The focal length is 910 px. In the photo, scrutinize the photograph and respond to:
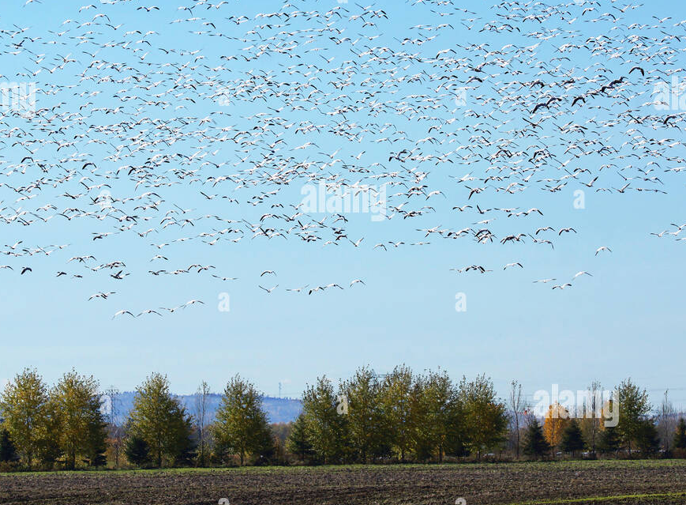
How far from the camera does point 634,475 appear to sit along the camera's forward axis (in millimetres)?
57614

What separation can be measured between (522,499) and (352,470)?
32.3 m

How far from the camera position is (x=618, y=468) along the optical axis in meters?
69.0

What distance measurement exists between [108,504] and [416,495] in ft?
45.1

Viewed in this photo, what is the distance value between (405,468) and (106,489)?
31.5m

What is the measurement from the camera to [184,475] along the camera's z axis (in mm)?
65475

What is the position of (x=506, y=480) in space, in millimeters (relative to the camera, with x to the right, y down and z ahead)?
(9410, 13117, 52759)

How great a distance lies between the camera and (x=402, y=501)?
1545 inches

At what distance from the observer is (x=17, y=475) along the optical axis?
70.5m

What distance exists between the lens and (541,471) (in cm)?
6533

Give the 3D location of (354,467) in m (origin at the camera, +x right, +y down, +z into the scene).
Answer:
(0.93, 17.98, 76.82)

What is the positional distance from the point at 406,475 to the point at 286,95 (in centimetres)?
3769

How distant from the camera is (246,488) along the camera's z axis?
4828 centimetres

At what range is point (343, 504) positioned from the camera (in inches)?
1517

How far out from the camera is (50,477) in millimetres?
63756

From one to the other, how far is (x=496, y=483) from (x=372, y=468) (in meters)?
25.8

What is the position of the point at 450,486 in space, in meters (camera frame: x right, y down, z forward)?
(5.56, 12.08, 47.46)
